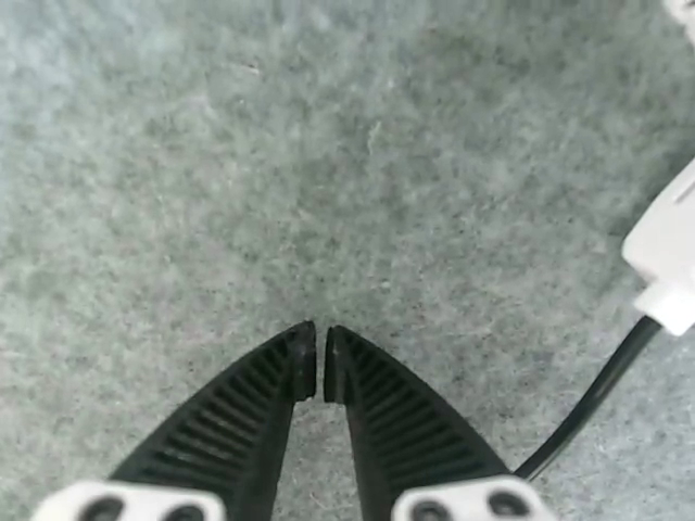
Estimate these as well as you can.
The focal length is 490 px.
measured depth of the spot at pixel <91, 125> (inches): 4.3
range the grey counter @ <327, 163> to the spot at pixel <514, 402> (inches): 3.3
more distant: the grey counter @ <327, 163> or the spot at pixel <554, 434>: spot at pixel <554, 434>
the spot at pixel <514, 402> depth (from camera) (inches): 5.4
